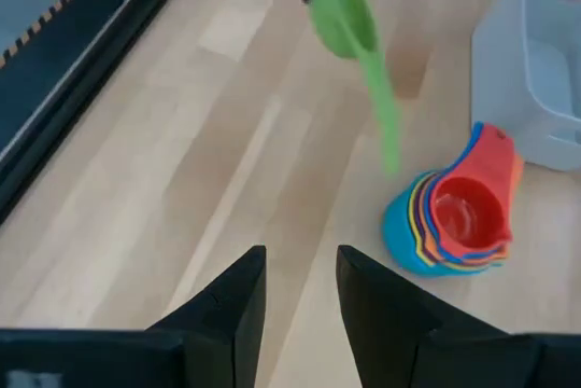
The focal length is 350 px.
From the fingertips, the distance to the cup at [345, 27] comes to 142 mm.
